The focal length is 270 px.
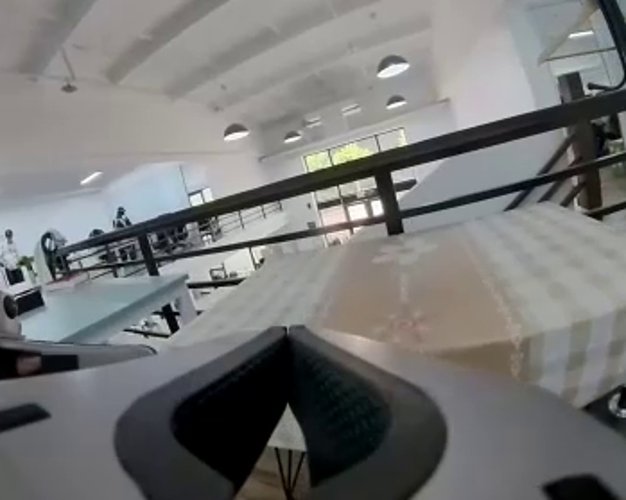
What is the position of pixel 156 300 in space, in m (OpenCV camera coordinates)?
(-0.572, 0.205, 0.925)

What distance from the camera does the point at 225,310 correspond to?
0.67m

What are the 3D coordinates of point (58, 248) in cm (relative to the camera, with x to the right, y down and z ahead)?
(-182.1, 7.2, 149.8)

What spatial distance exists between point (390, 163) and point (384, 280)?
1.457ft

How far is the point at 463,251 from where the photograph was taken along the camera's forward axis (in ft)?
2.00

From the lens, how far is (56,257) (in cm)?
147.0

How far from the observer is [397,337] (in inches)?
16.15

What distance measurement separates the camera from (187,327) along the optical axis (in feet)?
2.02

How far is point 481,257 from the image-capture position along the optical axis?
555 mm

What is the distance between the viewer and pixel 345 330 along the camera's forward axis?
46.8cm

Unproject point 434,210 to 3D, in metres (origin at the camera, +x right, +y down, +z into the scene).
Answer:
(0.417, -0.124, 0.888)

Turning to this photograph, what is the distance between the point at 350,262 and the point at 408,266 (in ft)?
0.59

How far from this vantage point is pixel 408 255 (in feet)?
2.27

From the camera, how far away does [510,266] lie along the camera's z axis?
0.48 metres
